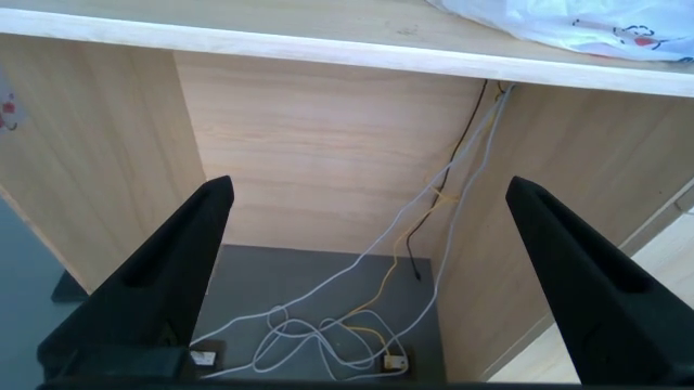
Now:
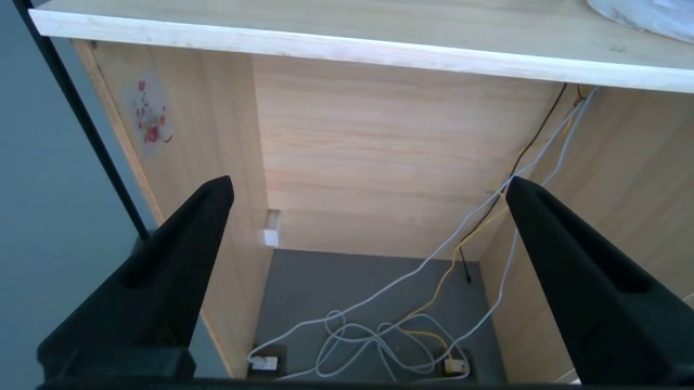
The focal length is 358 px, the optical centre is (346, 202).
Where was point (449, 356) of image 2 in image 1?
[386, 352]
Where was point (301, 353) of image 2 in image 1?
[240, 349]
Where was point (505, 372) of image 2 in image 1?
[445, 368]
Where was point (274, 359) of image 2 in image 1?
[212, 354]
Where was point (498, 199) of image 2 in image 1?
[438, 195]
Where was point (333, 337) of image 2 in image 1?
[273, 332]
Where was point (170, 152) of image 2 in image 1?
[34, 140]
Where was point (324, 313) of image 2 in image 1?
[267, 309]
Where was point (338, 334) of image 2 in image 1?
[279, 329]
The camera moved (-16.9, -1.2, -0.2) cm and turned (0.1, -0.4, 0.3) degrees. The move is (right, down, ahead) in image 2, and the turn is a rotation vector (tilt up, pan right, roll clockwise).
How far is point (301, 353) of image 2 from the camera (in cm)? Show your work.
In image 1: (240, 349)
Lens distortion: small
Corrected for the turn = (240, 349) rotated by (-0.1, 0.4, -0.3) degrees = (243, 350)
Parallax in x = 243 - 301 = -58 px
Pixels from centre = 243 - 346 = -103 px
Depth = (focal length · move right - pixels from centre · move ahead) / parallax = (358 · (-16.9) - (-103) · (-0.2)) / (-58) = (-6050.2 - 20.6) / (-58) = -6070.8 / (-58) = 104.7 cm
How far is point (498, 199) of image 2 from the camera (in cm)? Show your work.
In image 1: (438, 195)
Lens distortion: small
Corrected for the turn = (438, 195) rotated by (-0.1, 0.4, -0.3) degrees = (441, 195)
Parallax in x = 441 - 498 = -57 px
Pixels from centre = 441 - 346 = 95 px
Depth = (focal length · move right - pixels from centre · move ahead) / parallax = (358 · (-16.9) - 95 · (-0.2)) / (-57) = (-6050.2 - (-19)) / (-57) = -6031.2 / (-57) = 105.8 cm
